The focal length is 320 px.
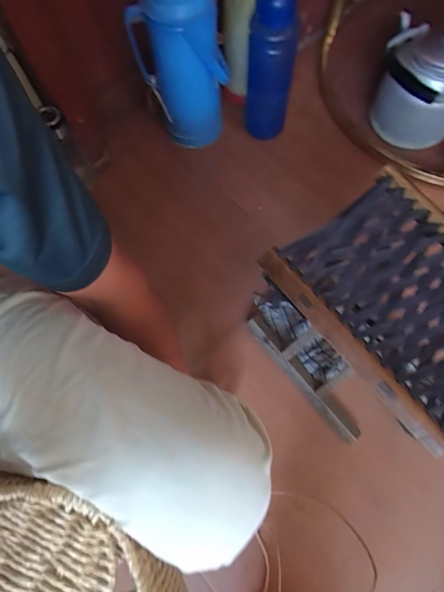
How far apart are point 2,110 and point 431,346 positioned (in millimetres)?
479

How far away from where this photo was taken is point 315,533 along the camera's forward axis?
552 millimetres

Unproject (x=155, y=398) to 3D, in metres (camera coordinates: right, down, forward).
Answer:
(-0.050, 0.078, 0.237)

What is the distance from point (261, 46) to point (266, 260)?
1.760 ft

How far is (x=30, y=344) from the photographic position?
0.27 m

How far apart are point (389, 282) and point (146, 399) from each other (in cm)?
36.4

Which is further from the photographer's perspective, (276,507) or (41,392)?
(276,507)

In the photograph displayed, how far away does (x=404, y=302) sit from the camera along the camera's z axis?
432 millimetres

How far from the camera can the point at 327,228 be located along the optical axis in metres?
0.47

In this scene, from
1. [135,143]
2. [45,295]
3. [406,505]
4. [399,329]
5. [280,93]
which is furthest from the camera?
[135,143]

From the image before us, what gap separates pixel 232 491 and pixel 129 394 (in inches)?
3.92

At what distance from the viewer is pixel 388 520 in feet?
1.86

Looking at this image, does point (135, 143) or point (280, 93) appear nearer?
point (280, 93)

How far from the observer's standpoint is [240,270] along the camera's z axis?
0.76 metres

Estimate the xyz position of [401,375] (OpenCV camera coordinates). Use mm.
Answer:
(220, 98, 389)

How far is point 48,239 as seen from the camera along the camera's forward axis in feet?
0.80

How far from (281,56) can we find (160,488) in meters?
0.79

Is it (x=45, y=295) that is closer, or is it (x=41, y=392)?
(x=41, y=392)

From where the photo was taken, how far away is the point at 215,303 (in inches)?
31.82

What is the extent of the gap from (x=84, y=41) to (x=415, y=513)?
110.7cm

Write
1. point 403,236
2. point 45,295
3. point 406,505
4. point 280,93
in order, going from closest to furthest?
1. point 45,295
2. point 403,236
3. point 406,505
4. point 280,93

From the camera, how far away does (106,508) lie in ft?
0.70

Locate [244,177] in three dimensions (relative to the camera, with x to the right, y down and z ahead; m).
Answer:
(0.059, -0.303, 0.876)
